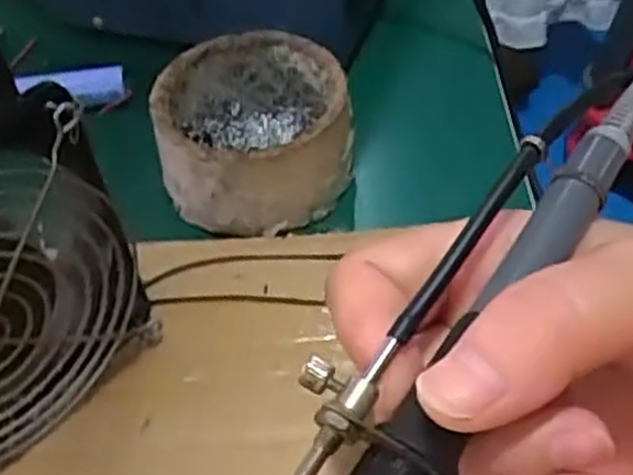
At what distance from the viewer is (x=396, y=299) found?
0.214 meters

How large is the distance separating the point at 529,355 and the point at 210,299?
7.25 inches

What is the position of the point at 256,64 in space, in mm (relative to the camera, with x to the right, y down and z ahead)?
(-29, -83, 401)

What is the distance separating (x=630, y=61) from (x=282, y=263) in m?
1.006

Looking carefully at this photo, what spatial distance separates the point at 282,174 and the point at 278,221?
2.5cm

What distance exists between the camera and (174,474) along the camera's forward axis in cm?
29.3

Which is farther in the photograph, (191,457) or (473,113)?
(473,113)

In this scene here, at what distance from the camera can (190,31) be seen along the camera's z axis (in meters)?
0.458

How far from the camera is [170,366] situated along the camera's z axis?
1.045 ft

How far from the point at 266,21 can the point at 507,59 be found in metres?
1.116

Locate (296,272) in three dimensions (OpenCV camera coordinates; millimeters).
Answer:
(-8, 14, 345)

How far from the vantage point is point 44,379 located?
0.937ft

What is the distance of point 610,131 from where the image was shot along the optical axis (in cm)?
22.8

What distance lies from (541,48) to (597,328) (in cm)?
135.9

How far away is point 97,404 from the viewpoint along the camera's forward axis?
1.016ft

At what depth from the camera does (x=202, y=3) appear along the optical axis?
1.449ft

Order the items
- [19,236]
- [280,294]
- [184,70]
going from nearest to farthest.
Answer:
[19,236] < [280,294] < [184,70]

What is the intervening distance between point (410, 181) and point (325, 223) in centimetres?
19.0

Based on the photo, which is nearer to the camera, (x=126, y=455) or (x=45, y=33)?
(x=126, y=455)

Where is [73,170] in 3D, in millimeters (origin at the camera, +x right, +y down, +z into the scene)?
(-79, -22, 272)

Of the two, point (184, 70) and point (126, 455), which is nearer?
point (126, 455)

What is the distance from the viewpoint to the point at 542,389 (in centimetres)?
17.7

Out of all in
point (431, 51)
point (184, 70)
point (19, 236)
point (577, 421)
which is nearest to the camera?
point (577, 421)
